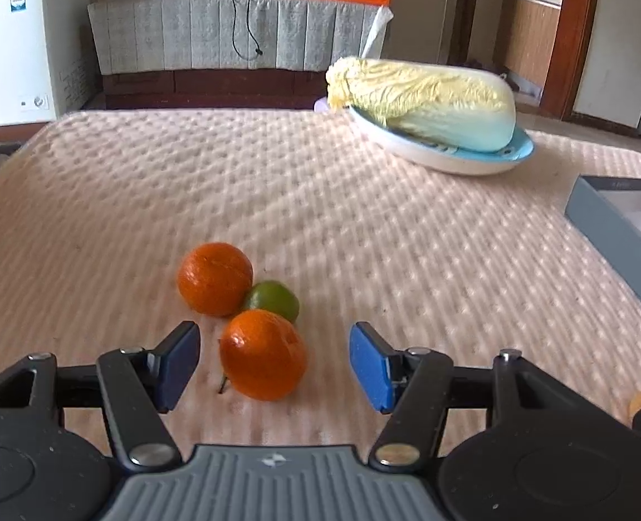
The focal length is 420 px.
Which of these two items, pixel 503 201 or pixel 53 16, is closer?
pixel 503 201

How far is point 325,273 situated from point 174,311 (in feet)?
0.304

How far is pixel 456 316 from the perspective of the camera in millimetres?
236

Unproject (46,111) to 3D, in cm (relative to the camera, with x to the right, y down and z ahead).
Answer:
(-107.7, -58.6, 130.9)

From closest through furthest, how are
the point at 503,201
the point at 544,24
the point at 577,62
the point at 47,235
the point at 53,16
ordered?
the point at 47,235
the point at 503,201
the point at 53,16
the point at 577,62
the point at 544,24

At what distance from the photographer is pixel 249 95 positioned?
5.340 feet

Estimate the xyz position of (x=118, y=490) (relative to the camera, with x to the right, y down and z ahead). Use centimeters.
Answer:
(-2.8, 3.5, 4.9)

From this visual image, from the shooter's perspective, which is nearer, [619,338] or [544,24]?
[619,338]

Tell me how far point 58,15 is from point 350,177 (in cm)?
158.9

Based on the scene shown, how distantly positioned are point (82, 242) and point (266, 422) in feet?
0.561

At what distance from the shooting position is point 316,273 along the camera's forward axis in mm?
252

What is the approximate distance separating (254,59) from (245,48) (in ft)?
0.194

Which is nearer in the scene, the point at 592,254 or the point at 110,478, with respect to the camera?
the point at 110,478

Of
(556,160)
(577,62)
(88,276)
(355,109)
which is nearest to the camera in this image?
(88,276)

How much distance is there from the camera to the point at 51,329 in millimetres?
186

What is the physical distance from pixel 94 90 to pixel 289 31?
0.995 m

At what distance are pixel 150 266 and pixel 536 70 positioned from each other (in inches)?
131.01

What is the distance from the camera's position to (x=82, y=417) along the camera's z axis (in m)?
0.152

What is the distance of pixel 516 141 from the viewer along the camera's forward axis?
0.415 meters

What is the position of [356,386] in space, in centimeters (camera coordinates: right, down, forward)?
(1.8, 6.0, 19.3)

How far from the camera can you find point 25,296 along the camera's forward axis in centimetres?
19.8

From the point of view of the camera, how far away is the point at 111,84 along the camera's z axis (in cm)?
151.7

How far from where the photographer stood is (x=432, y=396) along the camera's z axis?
0.086m
